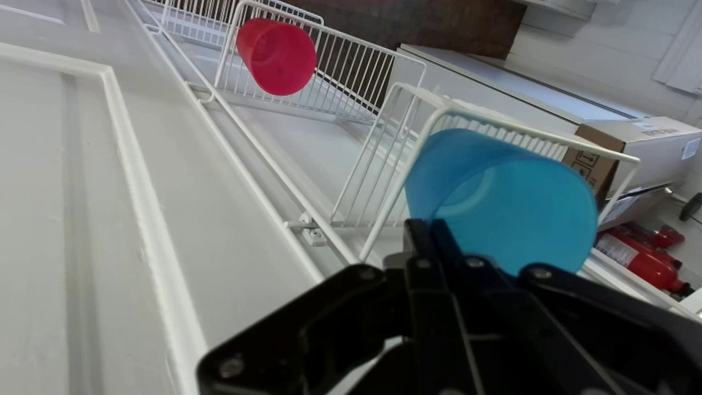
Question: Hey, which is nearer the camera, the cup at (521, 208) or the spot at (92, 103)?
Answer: The cup at (521, 208) is nearer.

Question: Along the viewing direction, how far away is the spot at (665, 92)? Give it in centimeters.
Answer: Its depth is about 142.9cm.

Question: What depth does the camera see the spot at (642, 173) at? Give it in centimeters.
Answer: Approximately 100.5cm.

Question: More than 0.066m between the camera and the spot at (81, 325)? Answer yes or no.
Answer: Yes

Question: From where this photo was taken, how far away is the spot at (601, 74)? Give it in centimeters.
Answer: 160.0cm from the camera.

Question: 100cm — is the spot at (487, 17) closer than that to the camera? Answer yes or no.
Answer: No

